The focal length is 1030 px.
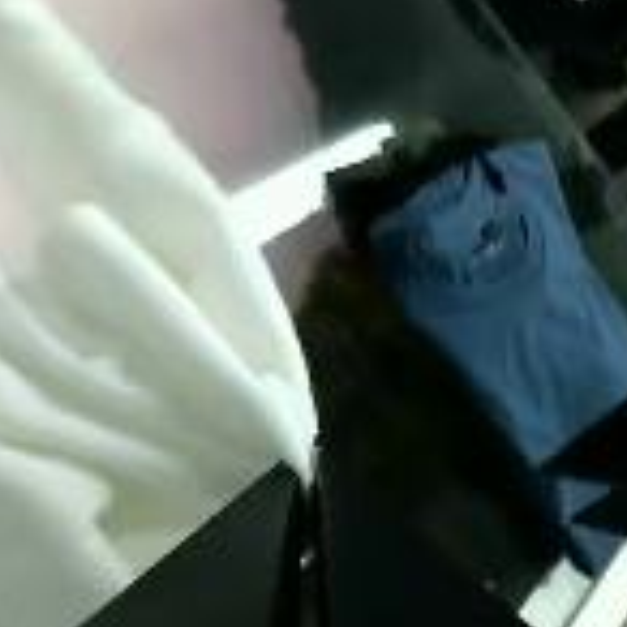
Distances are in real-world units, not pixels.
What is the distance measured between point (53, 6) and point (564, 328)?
47.3 centimetres

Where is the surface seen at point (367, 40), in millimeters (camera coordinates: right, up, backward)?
(47, 240, -913)

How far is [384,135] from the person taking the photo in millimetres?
871

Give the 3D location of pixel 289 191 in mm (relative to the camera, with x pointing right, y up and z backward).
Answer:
(-18, 91, -769)

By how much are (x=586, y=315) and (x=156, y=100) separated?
410 millimetres

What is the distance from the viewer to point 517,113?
40.40 inches

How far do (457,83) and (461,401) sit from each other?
0.340 metres

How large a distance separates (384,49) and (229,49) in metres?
0.185

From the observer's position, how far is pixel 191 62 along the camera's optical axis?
0.761 meters

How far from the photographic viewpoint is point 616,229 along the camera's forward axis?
1.050 metres

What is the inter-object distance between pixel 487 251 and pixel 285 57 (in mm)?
225

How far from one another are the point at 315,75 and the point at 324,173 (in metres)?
0.099

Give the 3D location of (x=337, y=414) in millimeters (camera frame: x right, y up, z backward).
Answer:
(16, -69, -707)

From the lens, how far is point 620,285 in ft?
3.309

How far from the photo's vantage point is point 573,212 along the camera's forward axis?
3.327 ft

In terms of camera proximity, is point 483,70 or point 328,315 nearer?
point 328,315

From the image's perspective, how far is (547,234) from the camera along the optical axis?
907mm

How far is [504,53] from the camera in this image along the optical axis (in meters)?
1.058

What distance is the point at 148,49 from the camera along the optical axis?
0.738 meters
